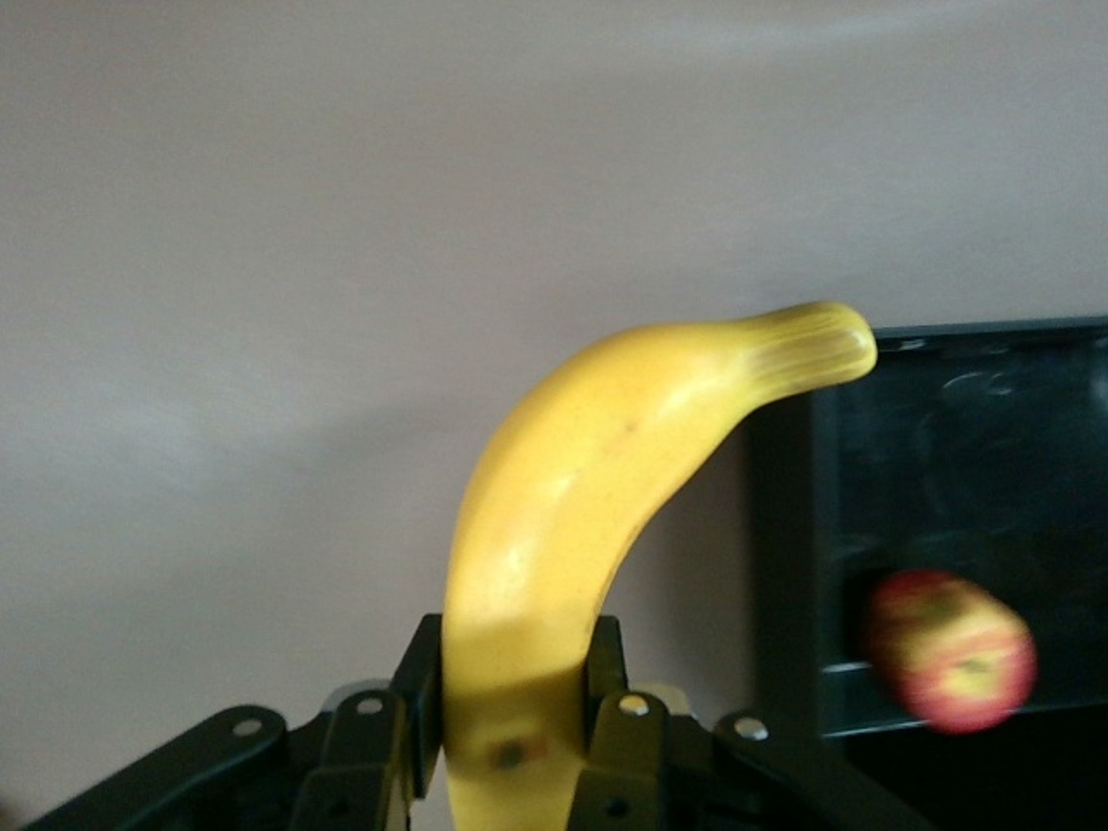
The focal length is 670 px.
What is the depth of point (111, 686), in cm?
33.8
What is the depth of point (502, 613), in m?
0.129
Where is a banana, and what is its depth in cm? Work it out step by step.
Location: (582, 463)
Endpoints: (446, 756), (736, 320)
Span in pixels = √((736 − 446)² + (756 − 320)²) = 524 px
Actual span ≈ 10.6 cm
Distance from the camera = focal length × actual span / span in pixels = 670 × 10.6 / 524 = 13.6 cm
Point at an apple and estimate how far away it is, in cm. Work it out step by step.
Location: (953, 653)
Endpoints: (904, 706), (988, 592)
Span in pixels = √((988 − 904)² + (706 − 592)²) = 142 px
Actual span ≈ 7.0 cm
Distance from the camera = focal length × actual span / span in pixels = 670 × 7.0 / 142 = 33.0 cm
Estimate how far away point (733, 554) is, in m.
0.368
